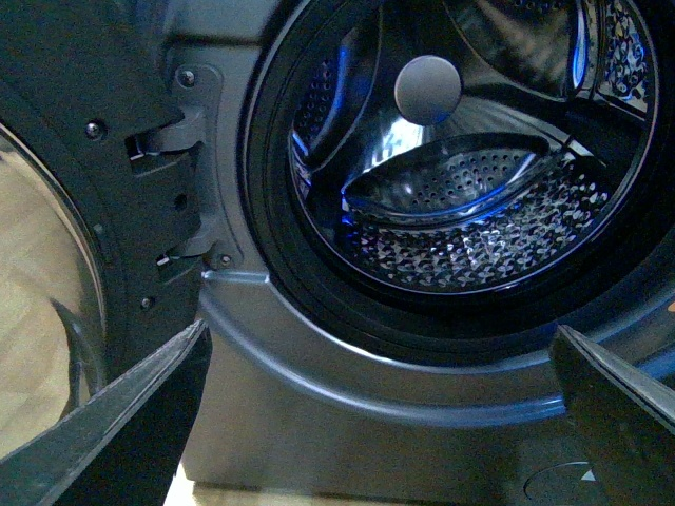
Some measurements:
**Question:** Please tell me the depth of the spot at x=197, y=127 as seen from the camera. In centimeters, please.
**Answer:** 29.8

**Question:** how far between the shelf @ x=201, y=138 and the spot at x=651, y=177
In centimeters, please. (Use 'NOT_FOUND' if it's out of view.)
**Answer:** NOT_FOUND

